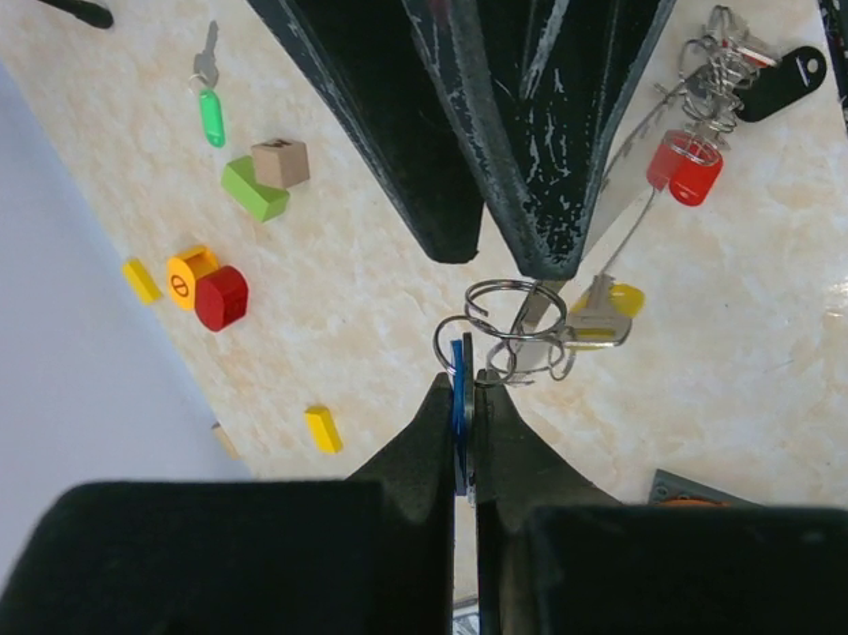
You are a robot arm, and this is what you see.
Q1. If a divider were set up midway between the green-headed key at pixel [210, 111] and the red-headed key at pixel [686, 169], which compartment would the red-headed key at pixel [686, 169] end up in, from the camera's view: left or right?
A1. Right

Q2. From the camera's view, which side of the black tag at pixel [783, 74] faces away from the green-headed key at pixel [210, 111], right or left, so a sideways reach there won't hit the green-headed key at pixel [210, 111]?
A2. Right

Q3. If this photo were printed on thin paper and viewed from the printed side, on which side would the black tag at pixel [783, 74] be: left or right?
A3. Right

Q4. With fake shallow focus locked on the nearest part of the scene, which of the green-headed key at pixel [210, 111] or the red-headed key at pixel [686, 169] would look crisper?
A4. The red-headed key

